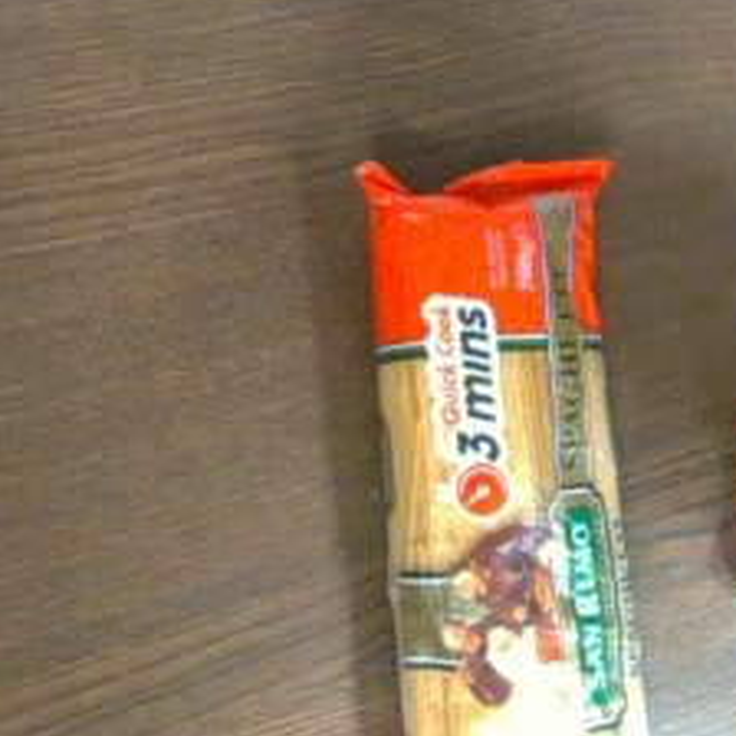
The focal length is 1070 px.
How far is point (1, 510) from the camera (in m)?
0.36
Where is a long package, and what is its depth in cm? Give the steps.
Pixel: (510, 586)
Edge pixels: (393, 566), (622, 546)
Span in pixels = √((622 − 393)² + (566 − 546)²) = 230 px
True span ≈ 7.9 cm
Depth = focal length × true span ÷ span in pixels = 1070 × 7.9 ÷ 230 = 36.8 cm
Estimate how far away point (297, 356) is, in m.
0.39
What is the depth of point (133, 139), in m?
0.39
